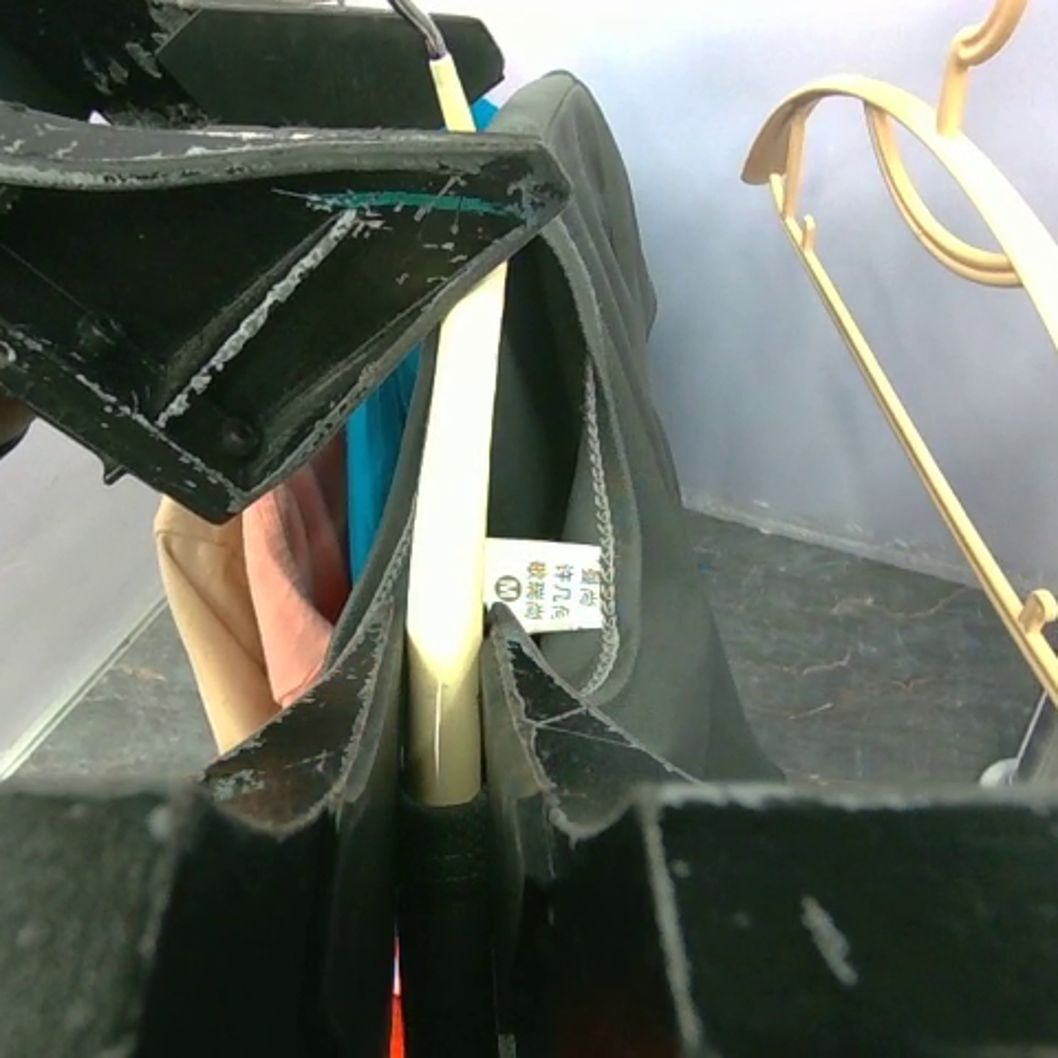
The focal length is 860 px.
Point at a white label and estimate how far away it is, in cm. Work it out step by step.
Pixel: (545, 583)
Edges: (544, 543), (544, 631)
Apparent size = 631 - 543 = 88 px
Real size ~ 2.1 cm
Distance from the camera = focal length * real size / apparent size = 860 * 2.1 / 88 = 20.5 cm
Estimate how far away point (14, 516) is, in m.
0.82
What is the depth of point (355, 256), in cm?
14.1
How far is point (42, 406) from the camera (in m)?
0.13
